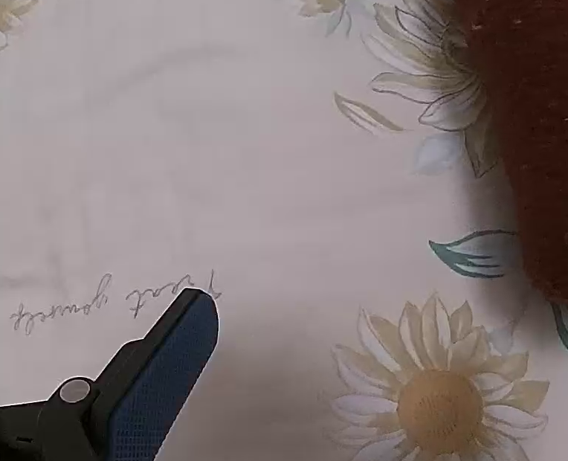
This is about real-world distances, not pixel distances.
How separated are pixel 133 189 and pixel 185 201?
31mm

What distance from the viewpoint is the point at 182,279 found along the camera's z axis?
21.2 centimetres

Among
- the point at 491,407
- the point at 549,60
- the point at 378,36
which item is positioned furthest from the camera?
the point at 378,36

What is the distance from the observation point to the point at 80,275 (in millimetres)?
224

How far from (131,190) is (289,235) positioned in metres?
0.086

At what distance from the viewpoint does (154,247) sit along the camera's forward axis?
218 millimetres

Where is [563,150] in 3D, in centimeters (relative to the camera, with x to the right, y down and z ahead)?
(9.3, -2.5, 13.0)

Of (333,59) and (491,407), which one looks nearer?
(491,407)

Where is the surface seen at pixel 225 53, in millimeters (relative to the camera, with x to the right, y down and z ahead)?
(-34, -90, 228)

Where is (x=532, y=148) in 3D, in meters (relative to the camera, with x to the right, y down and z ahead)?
(0.087, -0.028, 0.142)

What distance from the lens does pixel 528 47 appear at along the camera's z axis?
13.8cm

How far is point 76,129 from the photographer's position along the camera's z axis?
23.7 centimetres

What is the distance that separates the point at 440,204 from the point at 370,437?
11.0 cm

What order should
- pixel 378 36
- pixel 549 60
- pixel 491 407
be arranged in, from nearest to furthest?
pixel 549 60, pixel 491 407, pixel 378 36

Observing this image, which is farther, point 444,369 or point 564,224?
point 444,369

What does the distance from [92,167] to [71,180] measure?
16 mm

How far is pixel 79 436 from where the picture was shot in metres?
0.068

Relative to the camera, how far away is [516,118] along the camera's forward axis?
14.8cm

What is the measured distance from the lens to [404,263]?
0.194 metres

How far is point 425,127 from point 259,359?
0.131 meters

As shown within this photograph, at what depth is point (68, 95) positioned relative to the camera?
0.242 metres

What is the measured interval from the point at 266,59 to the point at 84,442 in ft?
0.655
